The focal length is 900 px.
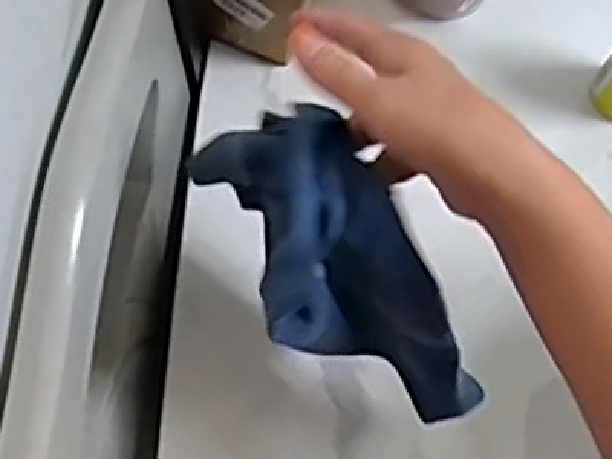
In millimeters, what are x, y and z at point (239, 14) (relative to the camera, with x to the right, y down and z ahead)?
(-48, -154, 633)

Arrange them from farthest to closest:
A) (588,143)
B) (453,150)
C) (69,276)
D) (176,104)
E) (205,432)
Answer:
(588,143) > (176,104) > (205,432) > (69,276) > (453,150)

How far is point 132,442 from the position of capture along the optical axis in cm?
55.7

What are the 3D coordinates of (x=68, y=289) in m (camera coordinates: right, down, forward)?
(-0.116, 0.029, 0.430)

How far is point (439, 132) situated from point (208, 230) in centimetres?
28.9

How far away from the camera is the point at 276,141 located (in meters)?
0.44

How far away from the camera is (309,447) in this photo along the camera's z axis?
1.864 ft

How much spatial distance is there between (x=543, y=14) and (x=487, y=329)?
30.6cm

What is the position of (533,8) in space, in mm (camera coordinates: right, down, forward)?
(187, -183, 749)

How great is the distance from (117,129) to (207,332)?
0.522ft

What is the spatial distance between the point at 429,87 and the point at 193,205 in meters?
0.29

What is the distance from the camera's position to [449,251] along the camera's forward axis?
573mm

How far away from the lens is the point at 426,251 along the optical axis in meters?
0.58

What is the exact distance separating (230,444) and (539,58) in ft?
1.36

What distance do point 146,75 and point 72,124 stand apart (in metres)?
0.11

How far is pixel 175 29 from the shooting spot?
0.60m

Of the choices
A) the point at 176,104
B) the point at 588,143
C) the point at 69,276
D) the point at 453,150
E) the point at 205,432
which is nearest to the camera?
the point at 453,150

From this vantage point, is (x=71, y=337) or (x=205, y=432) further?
(x=205, y=432)

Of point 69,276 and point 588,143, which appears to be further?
point 588,143

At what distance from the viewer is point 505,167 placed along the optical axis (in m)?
0.38

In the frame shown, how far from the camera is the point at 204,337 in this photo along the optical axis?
22.60 inches

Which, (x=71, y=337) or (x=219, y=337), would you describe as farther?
(x=219, y=337)

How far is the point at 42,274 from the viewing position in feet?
1.40
